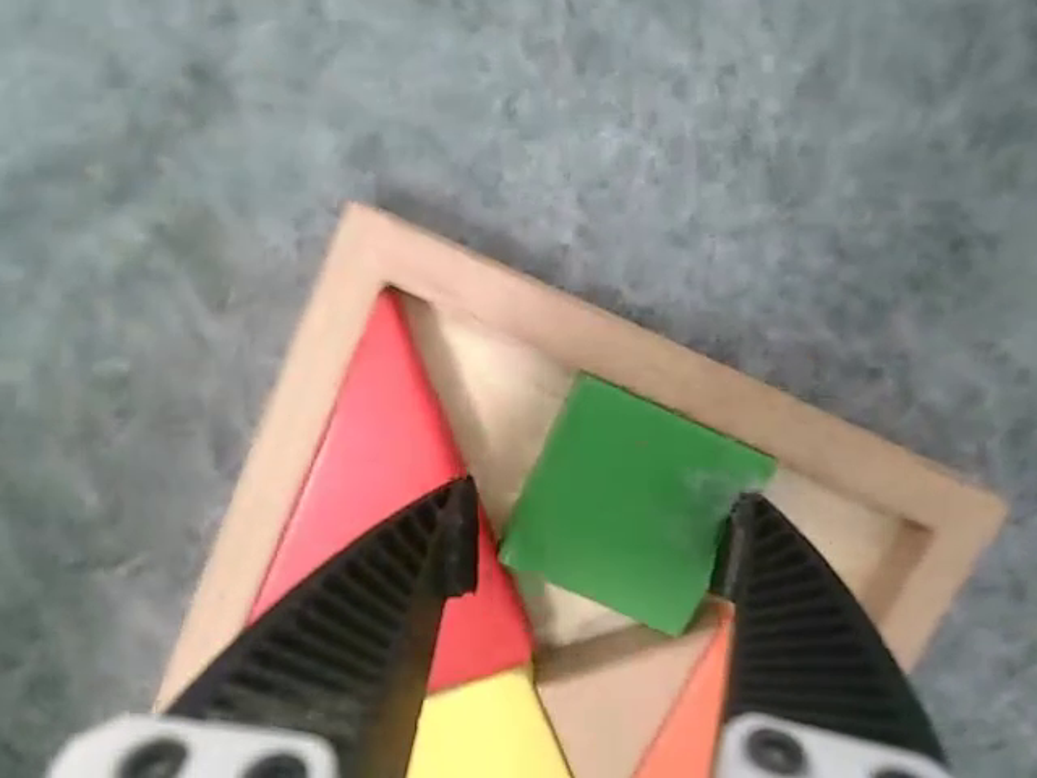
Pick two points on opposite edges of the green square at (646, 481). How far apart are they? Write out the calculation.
Physical span: about 3.6 cm
Opposite edges: (592, 600), (677, 415)
Apparent span = sqrt((677 - 592)^2 + (600 - 415)^2) = 204 px
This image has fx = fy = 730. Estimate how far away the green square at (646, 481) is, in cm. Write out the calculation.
Depth = focal length * physical span / apparent span = 730 * 3.6 / 204 = 12.9 cm
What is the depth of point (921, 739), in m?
0.08
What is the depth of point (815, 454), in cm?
12.6
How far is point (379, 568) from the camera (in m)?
0.10
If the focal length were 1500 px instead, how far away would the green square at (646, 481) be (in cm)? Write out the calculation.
Depth = focal length * physical span / apparent span = 1500 * 3.6 / 204 = 26.5 cm
